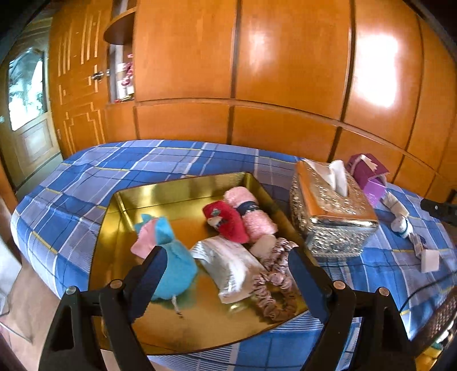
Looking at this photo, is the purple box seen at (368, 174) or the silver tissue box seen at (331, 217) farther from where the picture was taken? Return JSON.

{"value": "purple box"}

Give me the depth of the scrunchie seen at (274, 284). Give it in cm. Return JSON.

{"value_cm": 18}

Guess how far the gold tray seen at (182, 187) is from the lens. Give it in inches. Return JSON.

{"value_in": 13}

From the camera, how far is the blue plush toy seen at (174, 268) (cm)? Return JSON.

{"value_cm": 17}

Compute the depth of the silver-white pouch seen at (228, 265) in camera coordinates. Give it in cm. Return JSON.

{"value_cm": 20}

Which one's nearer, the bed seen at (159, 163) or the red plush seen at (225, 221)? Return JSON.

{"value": "red plush"}

